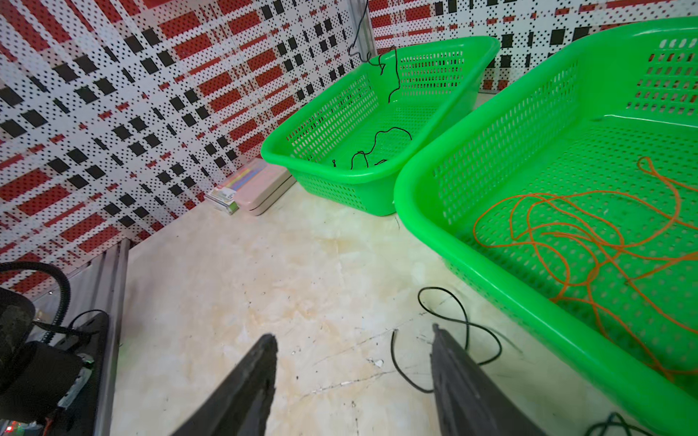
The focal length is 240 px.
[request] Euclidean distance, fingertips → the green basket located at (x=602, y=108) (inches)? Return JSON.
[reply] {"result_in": 17.2}
